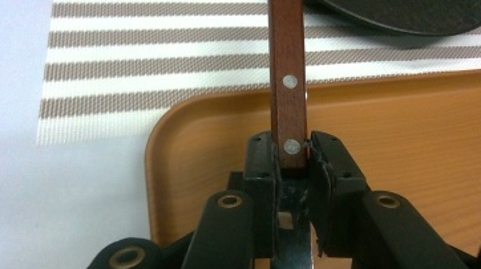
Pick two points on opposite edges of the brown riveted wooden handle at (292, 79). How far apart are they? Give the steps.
Actual size ≈ 1.1 cm
Endpoints: (271, 80), (304, 79)
Size in pixels = √((304 − 271)² + (80 − 79)²) = 33 px
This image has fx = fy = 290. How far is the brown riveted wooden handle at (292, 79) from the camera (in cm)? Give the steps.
Distance = focal length × actual size ÷ size in pixels = 290 × 1.1 ÷ 33 = 9.7 cm
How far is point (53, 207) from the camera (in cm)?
12.6
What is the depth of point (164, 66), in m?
0.17
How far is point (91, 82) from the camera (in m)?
0.15
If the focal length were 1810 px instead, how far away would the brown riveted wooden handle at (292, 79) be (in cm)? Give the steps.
Distance = focal length × actual size ÷ size in pixels = 1810 × 1.1 ÷ 33 = 60.3 cm
